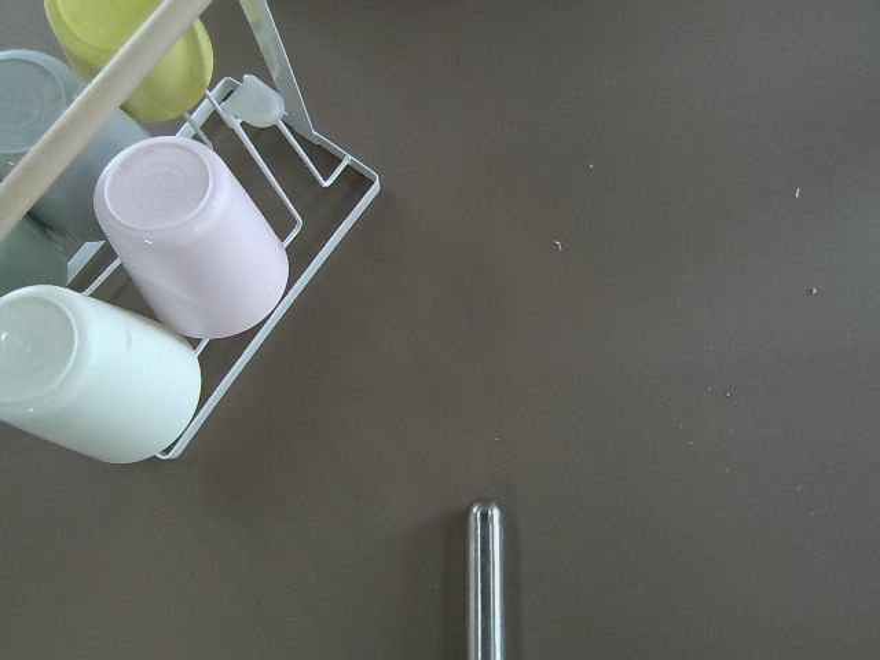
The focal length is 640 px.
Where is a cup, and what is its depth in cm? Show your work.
Pixel: (99, 381)
Edges: (63, 446), (115, 307)
Apparent size = sqrt((115 - 63)^2 + (446 - 307)^2) = 148 px
Physical size: about 6.5 cm
Depth = focal length * physical size / apparent size = 640 * 6.5 / 148 = 28.1 cm
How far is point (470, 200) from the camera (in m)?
0.446
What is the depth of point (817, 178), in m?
0.455
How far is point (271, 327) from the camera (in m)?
0.424
